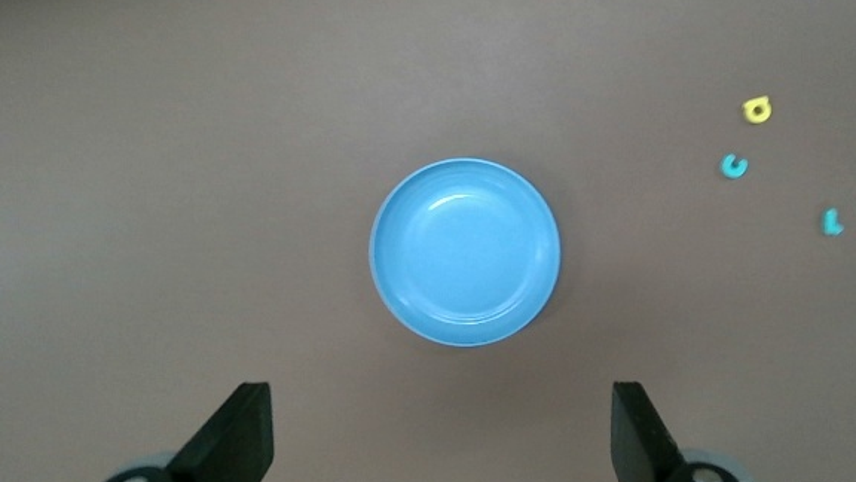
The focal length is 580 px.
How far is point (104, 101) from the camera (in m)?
0.618
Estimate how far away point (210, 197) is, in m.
0.622
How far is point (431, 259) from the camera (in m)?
0.617
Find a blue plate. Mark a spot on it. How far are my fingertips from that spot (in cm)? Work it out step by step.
Where the fingertips would meet: at (444, 394), depth: about 16.4 cm
Blue plate: at (464, 240), depth: about 61.6 cm
Forward = object depth - fingertip depth = 61.6 - 16.4 = 45.2 cm
Right of the fingertips: about -0.7 cm
Down from the fingertips: about 0.6 cm
Distance = sqrt(forward^2 + right^2 + down^2) = sqrt(45.2^2 + (-0.7)^2 + 0.6^2) = 45.2 cm
